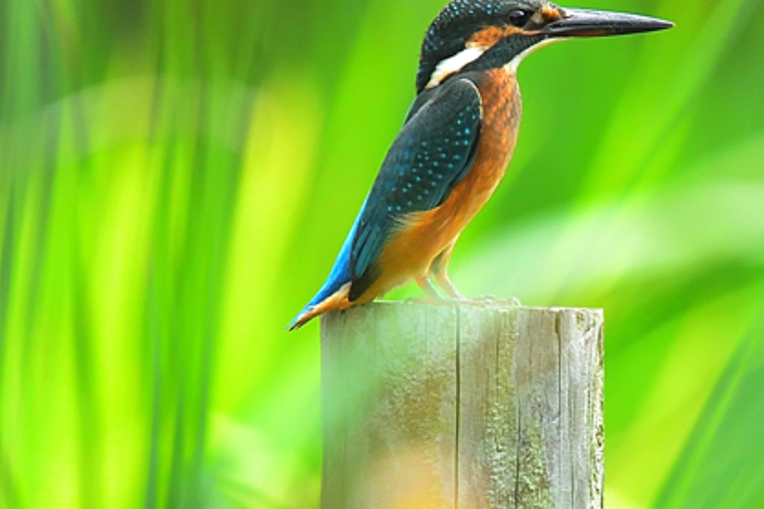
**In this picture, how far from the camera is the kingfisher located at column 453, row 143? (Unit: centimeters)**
77

